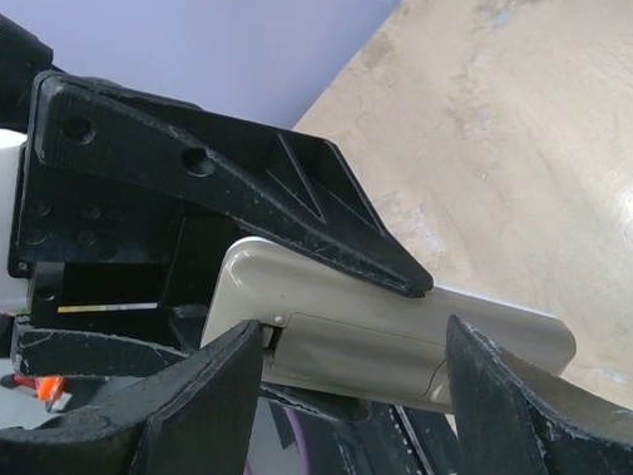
Query: The point at (x=564, y=422) or the point at (x=365, y=277): which one is nearer the camera?
Result: the point at (x=564, y=422)
Query: How far away from the viewer does the point at (x=433, y=162) sit? Roughly is fine.
Result: 47 cm
Query: From where the camera sits, does the point at (x=479, y=322) lie nearer than the point at (x=486, y=282)? Return a boolean.
Result: true
Query: depth of the point at (x=473, y=322)
Roughly is fine.
Result: 16 cm
Query: camera to the point at (x=474, y=298) distance pls
Roughly is fine.
Result: 16 cm
Query: Calculate the distance from the point at (x=473, y=322) to the point at (x=486, y=282). Roughly is fine.
Result: 24 cm
Query: What distance separates the point at (x=474, y=298) from the point at (x=564, y=422)? Roughly is fine.
Result: 10 cm
